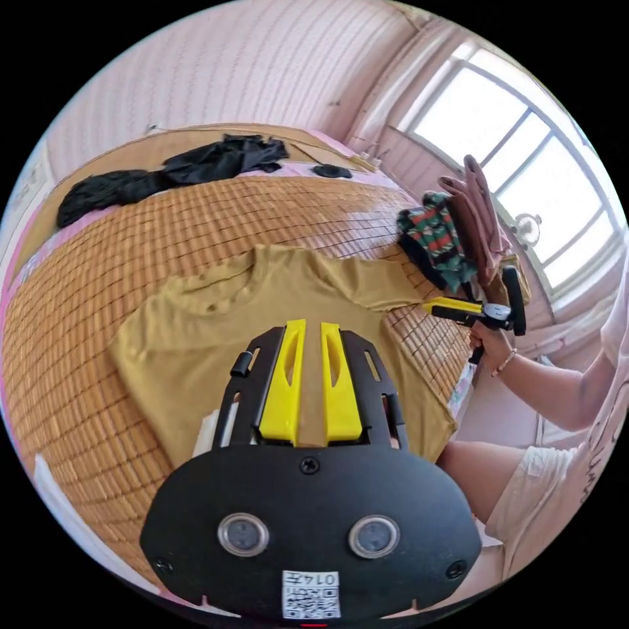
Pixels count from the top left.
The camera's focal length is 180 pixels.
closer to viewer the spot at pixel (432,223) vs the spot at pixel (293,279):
the spot at pixel (293,279)
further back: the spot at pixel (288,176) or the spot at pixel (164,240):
the spot at pixel (288,176)
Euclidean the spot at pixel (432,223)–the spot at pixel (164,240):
76 centimeters
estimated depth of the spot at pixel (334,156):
93 centimeters
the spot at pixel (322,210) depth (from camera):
54 centimeters
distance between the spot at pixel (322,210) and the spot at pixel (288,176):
25 centimeters
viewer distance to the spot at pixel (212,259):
33 centimeters
